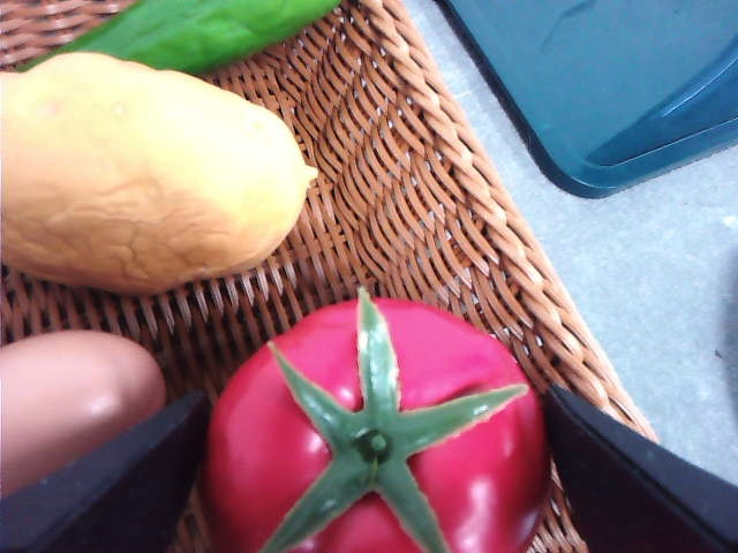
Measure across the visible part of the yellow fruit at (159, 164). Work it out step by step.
Real span ≈ 6.1 cm
Edges: (159, 70), (159, 293)
Apparent span = 293 − 70 = 223 px
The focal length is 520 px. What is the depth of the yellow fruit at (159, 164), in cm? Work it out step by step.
Distance from the camera = focal length × real span ÷ apparent span = 520 × 6.1 ÷ 223 = 14.2 cm
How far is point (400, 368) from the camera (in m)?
0.112
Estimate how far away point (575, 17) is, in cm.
27.8
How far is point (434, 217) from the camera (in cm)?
16.7
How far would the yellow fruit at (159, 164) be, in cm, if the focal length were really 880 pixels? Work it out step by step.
Distance from the camera = focal length × real span ÷ apparent span = 880 × 6.1 ÷ 223 = 24.1 cm
